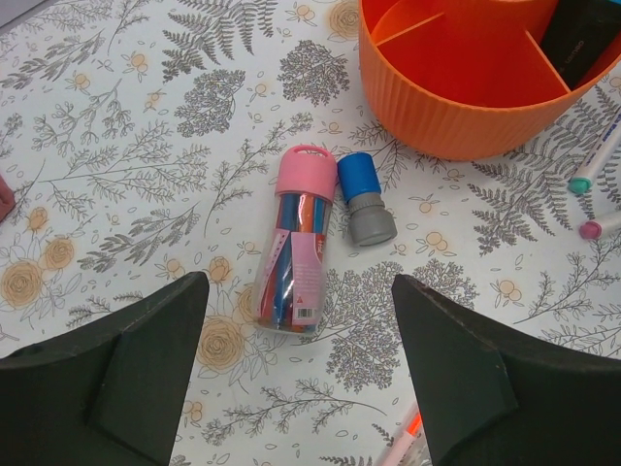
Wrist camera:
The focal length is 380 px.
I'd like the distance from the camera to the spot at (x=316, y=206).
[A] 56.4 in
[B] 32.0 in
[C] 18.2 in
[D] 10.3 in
[D] 10.3 in
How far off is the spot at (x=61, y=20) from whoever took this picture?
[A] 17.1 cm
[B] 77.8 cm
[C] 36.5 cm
[C] 36.5 cm
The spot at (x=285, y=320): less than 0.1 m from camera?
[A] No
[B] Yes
[A] No
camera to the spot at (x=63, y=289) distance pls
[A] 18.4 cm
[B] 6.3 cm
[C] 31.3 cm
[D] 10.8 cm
[C] 31.3 cm
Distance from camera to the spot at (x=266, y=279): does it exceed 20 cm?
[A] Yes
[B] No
[A] Yes
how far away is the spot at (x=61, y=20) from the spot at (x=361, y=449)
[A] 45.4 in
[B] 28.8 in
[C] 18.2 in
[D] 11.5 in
[C] 18.2 in
